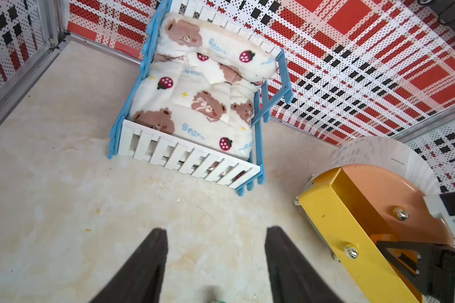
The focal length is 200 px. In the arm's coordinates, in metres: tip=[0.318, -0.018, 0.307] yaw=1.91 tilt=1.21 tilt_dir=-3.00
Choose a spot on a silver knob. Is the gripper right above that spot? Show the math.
Silver knob: pixel (351, 253)
Spot straight below the gripper: (128, 283)
Error right in the image ≈ 0.351 m
Error up in the image ≈ 0.040 m
Image right, in the arm's axes = (cos(yaw), sin(yaw)) = (cos(1.91), sin(1.91)) = (-0.333, 0.943)
Image up, in the arm's axes = (-sin(yaw), cos(yaw)) = (-0.943, -0.333)
Move = error right × image right + error up × image up = 0.351 × (-0.333, 0.943) + 0.040 × (-0.943, -0.333) = (-0.155, 0.318) m
Target = tip + move = (0.318, -0.018) + (-0.155, 0.318) = (0.163, 0.300) m
Distance to move = √((-0.155)² + 0.318²) = 0.354 m
Lined up (within 0.02 m)? 0.354 ≥ 0.02, so no
